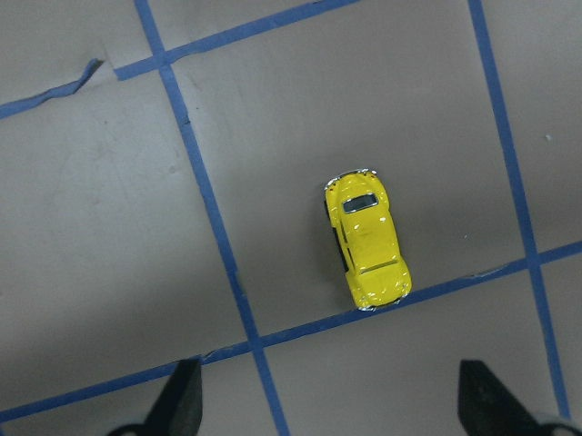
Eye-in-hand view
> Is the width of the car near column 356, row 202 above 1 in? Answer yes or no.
Yes.
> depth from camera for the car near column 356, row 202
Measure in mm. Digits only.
315
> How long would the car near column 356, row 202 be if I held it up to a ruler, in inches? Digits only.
4.2
